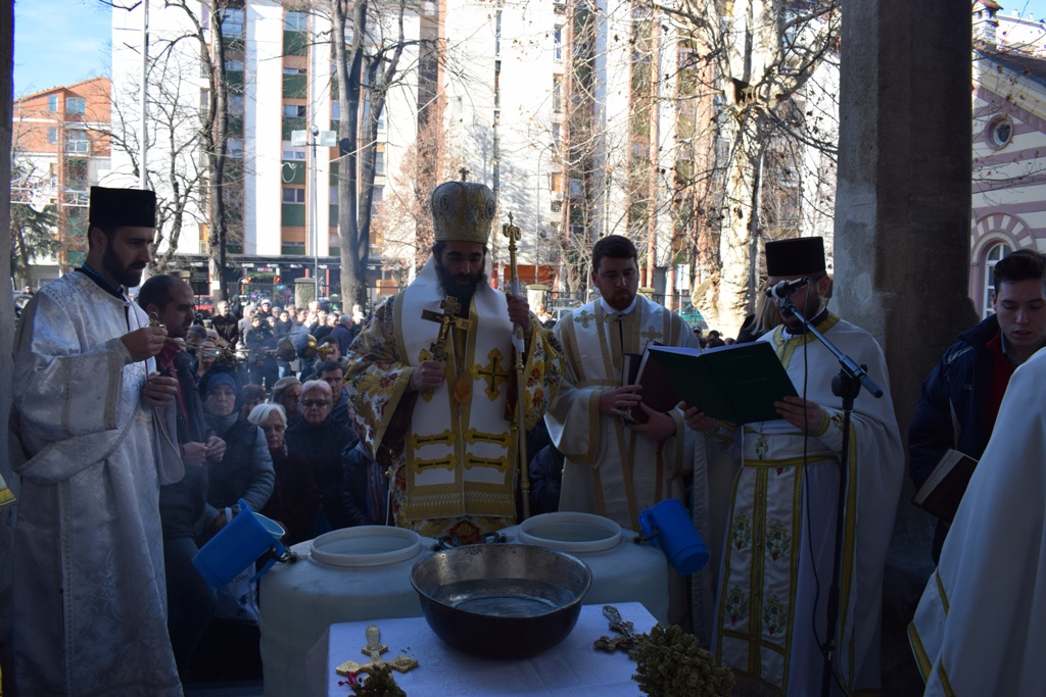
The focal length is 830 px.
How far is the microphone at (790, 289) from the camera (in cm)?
317.8
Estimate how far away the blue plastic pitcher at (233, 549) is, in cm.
240.6
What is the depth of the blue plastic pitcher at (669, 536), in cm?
270.1
